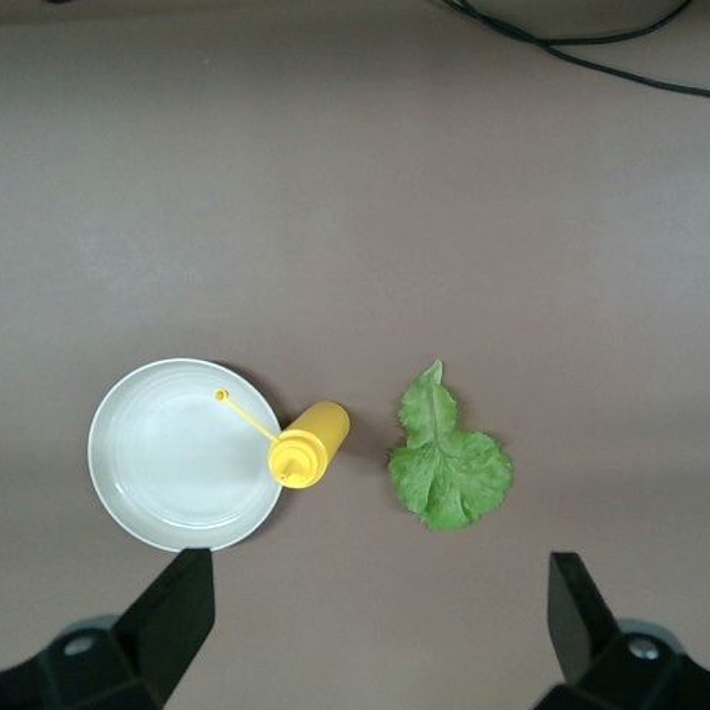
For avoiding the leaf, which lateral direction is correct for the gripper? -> left
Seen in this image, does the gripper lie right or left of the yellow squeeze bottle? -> right
